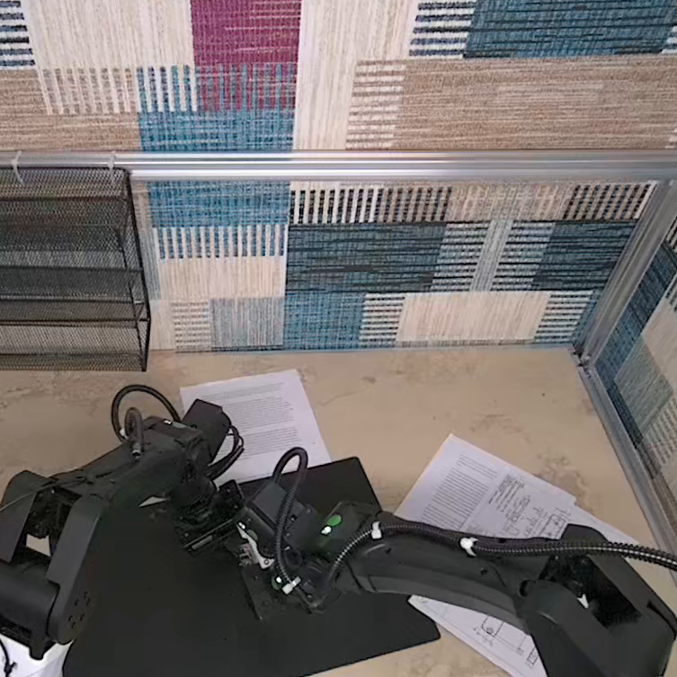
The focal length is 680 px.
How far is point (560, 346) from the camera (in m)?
1.264
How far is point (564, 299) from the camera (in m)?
1.196
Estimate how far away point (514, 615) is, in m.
0.521
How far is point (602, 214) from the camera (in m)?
1.067
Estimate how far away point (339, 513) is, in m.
0.680
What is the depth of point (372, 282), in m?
1.168
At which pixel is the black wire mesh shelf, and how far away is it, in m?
(6, 269), 1.126 m
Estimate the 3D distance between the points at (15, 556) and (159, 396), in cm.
44.5
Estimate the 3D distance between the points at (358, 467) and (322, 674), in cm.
32.7
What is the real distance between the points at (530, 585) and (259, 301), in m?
0.786
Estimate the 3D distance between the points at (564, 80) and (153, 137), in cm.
55.5
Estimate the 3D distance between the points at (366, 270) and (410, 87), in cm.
30.6
